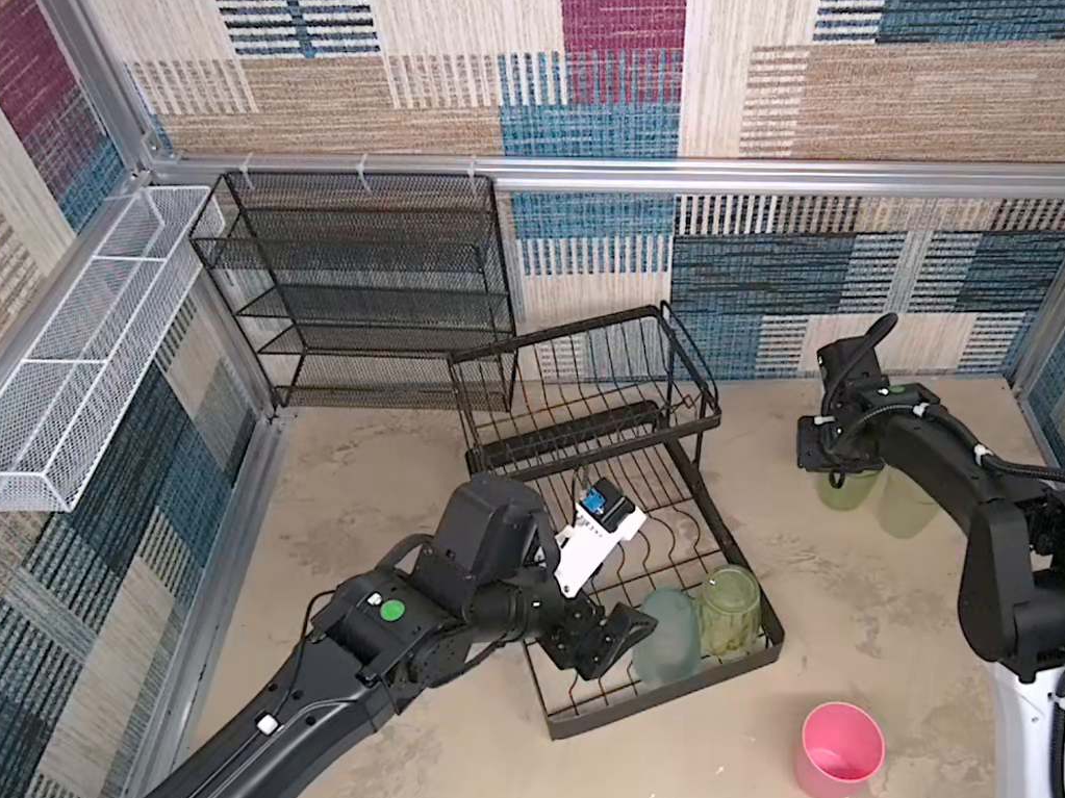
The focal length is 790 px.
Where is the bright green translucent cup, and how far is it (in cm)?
(730, 594), 89.1 cm
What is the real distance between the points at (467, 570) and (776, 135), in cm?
70.4
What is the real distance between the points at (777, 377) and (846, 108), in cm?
44.3
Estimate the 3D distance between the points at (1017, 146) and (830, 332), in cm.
34.7
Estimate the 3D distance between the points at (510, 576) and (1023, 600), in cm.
38.5
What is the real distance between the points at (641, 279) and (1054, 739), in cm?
76.6
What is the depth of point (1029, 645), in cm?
59.8
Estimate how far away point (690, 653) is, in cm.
85.9
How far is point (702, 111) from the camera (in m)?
0.94
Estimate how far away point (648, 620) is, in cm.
67.4
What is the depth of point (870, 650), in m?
0.95
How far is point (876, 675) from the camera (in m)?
0.94
